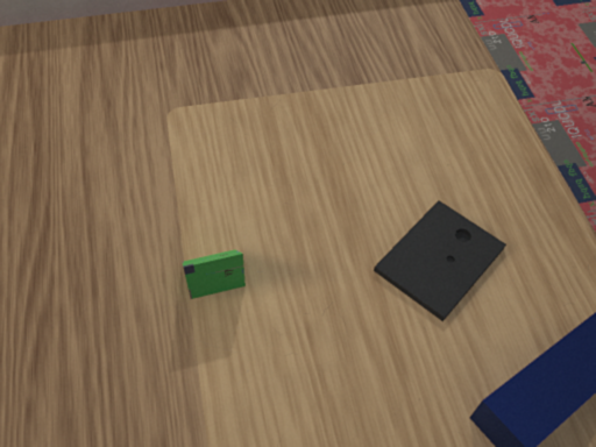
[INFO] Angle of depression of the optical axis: 55°
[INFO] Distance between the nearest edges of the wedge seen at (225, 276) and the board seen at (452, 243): 5.3in
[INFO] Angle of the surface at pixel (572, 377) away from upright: 77°
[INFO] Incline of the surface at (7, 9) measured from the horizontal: 90°
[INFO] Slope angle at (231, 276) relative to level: 90°
